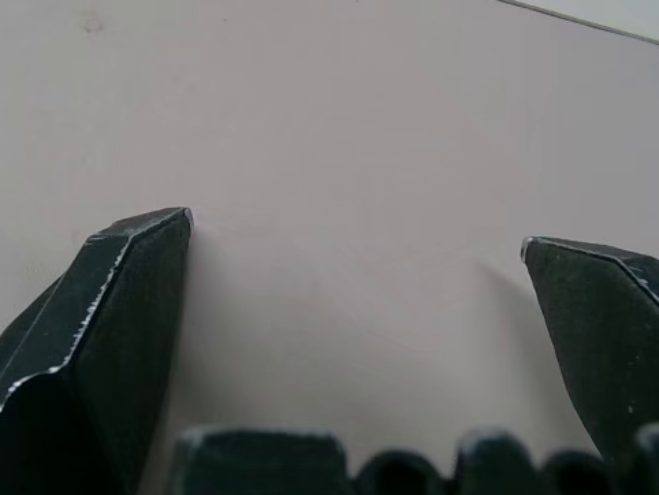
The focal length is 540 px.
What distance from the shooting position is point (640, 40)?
8.48 inches

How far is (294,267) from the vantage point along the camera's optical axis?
107 mm

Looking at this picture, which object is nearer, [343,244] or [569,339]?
[569,339]

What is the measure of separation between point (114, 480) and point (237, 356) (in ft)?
0.107

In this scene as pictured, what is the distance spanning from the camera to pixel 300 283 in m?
0.106

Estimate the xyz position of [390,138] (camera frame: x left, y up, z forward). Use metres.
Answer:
(-0.015, 0.028, 0.136)

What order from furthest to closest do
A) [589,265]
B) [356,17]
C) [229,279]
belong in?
1. [356,17]
2. [229,279]
3. [589,265]

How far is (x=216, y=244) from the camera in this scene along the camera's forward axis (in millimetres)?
106

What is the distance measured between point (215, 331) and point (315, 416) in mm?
22

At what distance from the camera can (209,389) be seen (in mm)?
89

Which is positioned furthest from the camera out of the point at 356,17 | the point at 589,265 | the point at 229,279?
the point at 356,17

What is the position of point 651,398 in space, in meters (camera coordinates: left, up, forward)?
(-0.040, -0.019, 0.068)

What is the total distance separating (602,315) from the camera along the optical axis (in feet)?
0.254

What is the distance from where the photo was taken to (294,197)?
117 mm

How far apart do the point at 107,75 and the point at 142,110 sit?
1.3cm

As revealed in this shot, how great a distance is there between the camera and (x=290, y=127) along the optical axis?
12.9 cm

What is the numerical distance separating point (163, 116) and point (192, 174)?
18 mm

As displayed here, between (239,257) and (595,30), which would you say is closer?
(239,257)

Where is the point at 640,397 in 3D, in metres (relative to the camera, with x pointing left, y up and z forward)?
(-0.040, -0.019, 0.070)

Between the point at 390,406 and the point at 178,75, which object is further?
the point at 178,75

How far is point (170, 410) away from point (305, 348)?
27 mm

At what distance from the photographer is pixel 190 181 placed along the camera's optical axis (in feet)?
0.369

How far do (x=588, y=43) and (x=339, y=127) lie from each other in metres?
0.127
